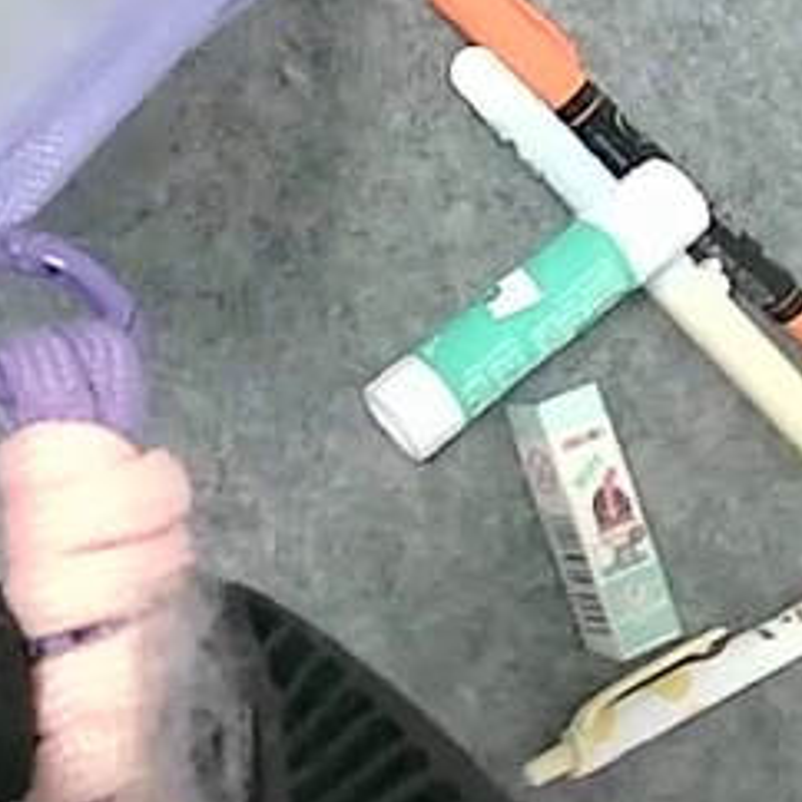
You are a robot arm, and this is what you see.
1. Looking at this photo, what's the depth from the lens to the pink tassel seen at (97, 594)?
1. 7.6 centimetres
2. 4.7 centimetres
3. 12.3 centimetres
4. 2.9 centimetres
3.
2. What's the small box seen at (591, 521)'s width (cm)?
2.1 centimetres.
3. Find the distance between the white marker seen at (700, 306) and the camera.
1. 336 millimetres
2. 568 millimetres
1.
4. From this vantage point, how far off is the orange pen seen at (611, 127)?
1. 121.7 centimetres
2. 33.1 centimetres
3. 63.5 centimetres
2.
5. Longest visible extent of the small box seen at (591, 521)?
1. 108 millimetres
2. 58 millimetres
2.
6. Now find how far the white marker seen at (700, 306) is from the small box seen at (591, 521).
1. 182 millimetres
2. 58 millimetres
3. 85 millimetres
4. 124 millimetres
2.
